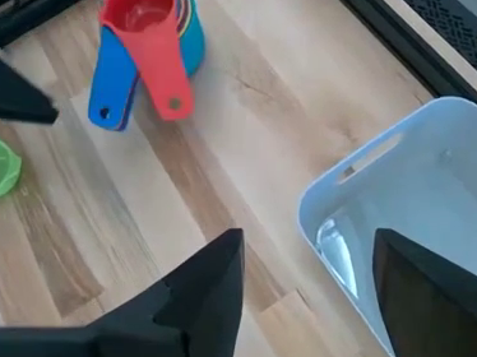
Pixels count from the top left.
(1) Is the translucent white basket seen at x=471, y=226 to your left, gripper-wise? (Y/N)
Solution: N
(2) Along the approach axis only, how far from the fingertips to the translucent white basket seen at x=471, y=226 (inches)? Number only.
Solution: 7.2
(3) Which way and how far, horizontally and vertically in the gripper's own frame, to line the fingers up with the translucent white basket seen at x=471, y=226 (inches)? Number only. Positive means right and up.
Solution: [5.6, -3.5]
